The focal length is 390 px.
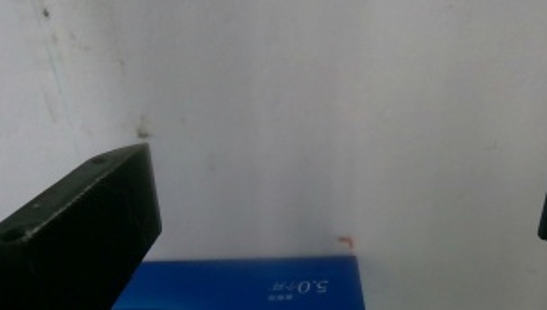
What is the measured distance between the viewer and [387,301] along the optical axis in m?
0.258

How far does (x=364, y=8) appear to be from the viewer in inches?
7.54

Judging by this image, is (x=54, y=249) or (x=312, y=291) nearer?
(x=54, y=249)

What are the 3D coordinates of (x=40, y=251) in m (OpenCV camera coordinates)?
(-0.035, 0.014, 0.062)

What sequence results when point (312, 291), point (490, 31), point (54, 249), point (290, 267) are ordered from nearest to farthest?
point (54, 249) < point (490, 31) < point (312, 291) < point (290, 267)

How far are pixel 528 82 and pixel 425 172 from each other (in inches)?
2.88

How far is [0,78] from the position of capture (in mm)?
223

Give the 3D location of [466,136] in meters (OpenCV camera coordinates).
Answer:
(0.109, -0.011, 0.211)

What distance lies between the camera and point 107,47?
21.1 cm

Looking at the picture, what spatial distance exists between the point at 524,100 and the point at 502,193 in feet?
0.189

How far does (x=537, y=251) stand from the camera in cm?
23.5

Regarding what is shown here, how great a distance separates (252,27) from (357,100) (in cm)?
6.7

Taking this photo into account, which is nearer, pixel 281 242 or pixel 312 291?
pixel 312 291

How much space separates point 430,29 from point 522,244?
0.149 m

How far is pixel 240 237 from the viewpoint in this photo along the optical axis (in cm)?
24.7

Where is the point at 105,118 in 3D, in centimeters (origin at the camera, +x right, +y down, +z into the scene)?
(-9.3, -2.1, 22.6)

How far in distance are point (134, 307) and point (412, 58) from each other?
0.202 meters

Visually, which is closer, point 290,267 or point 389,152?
point 389,152

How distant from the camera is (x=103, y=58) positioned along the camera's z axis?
21.3 cm

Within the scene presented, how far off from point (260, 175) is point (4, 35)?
0.498ft

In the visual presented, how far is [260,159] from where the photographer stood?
0.744 ft

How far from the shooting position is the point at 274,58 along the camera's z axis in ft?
0.672

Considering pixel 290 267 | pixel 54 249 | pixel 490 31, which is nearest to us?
pixel 54 249
